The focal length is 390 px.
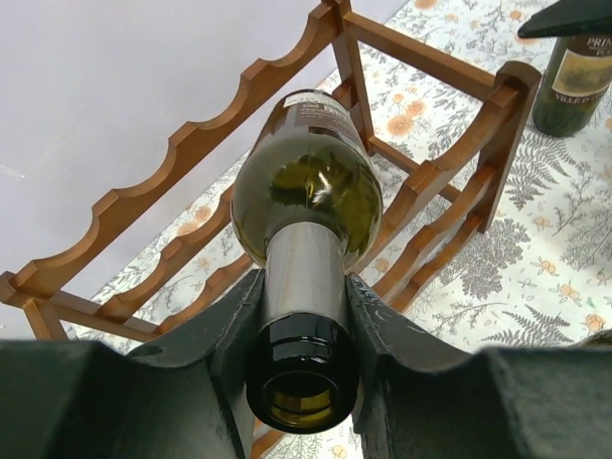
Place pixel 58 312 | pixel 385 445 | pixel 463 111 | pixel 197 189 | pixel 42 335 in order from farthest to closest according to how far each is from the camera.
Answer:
pixel 197 189 > pixel 463 111 > pixel 58 312 > pixel 42 335 > pixel 385 445

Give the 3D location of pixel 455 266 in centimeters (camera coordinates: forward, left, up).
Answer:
(51.3, -19.6, -4.8)

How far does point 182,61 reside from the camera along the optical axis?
1.673ft

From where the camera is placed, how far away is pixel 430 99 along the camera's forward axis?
2.095 feet

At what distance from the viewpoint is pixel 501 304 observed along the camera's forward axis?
0.478 meters

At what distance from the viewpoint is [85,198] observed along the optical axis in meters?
0.530

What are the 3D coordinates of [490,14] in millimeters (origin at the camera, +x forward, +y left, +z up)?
(681, -325, 378)

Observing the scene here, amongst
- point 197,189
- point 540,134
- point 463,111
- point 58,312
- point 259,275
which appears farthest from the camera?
point 197,189

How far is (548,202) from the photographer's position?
0.516 metres

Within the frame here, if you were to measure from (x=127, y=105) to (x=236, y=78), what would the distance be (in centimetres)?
16.6

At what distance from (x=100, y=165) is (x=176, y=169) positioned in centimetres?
19.5

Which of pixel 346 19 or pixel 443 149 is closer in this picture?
pixel 346 19

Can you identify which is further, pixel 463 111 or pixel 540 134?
pixel 463 111

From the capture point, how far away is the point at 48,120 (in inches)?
17.34

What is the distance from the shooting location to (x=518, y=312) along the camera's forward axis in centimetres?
46.9

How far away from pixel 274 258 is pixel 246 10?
50.2 centimetres

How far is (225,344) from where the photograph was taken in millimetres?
81

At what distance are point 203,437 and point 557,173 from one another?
596 millimetres

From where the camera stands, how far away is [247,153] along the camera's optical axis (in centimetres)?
69.7

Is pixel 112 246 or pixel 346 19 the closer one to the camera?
pixel 346 19

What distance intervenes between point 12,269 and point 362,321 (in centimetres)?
58.0

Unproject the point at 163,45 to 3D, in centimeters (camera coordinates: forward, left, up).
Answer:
(48.0, 17.5, 22.6)

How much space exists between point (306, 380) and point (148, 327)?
0.484m
